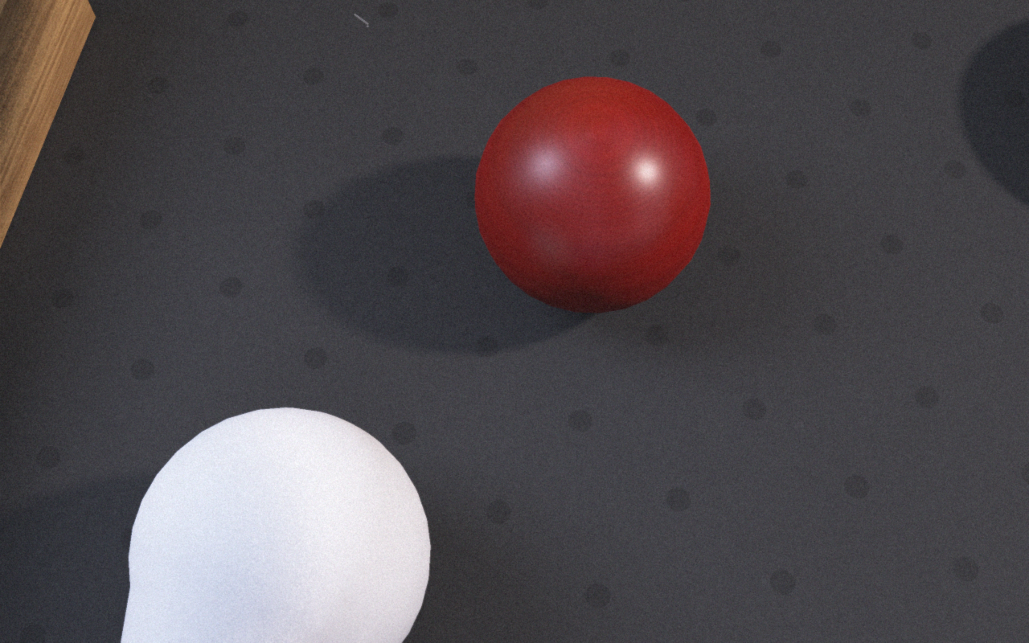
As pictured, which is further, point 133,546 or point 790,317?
point 790,317

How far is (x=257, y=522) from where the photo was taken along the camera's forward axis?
0.18 meters

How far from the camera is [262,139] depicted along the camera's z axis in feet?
0.86

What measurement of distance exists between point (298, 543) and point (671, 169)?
0.09 metres

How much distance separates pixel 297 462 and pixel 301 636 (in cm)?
2.5

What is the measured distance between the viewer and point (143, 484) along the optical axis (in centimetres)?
23.0

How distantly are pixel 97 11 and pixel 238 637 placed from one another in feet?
0.52

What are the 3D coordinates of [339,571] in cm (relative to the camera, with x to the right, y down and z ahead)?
(-2.5, 3.6, 18.1)

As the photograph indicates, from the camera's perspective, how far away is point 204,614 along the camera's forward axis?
0.18m

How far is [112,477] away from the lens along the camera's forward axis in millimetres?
231

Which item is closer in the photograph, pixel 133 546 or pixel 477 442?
pixel 133 546

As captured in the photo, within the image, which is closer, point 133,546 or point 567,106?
point 133,546

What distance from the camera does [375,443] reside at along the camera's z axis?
199 millimetres

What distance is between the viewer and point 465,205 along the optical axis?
0.837ft

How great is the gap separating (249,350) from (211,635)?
74 millimetres

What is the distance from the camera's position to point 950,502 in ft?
0.75

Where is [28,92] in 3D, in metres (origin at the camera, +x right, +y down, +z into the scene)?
(-0.096, -0.045, 0.250)
